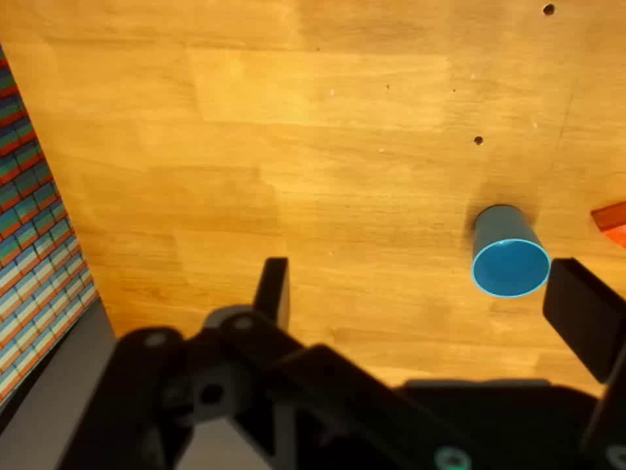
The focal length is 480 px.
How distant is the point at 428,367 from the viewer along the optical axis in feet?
2.347

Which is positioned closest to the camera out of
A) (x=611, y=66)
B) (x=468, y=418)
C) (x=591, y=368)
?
(x=468, y=418)

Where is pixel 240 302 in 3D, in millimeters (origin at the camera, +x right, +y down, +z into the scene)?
(-105, 99, 710)

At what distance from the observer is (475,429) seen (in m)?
0.082

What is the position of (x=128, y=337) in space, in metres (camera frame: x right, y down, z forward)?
(-0.040, 0.023, 0.107)

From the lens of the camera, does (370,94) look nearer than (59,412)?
Yes

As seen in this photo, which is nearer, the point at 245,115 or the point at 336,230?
the point at 245,115

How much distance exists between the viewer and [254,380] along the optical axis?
0.340 feet

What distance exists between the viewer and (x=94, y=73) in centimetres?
54.7

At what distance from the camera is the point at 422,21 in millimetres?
448

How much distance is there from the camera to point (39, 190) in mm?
897

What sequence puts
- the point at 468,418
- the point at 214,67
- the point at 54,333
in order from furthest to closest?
the point at 54,333
the point at 214,67
the point at 468,418

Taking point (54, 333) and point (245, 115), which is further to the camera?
point (54, 333)

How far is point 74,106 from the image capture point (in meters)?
0.577

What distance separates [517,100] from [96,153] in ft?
1.618

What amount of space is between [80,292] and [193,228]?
1.800ft

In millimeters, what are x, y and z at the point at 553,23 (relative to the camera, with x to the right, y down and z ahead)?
(219, -193, 426)

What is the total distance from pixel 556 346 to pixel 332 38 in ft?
1.635

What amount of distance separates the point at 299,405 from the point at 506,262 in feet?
1.648

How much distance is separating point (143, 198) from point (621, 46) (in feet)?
1.830

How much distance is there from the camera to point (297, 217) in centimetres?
60.3

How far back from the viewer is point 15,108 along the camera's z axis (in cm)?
81.7

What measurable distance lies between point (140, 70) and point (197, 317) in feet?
1.224
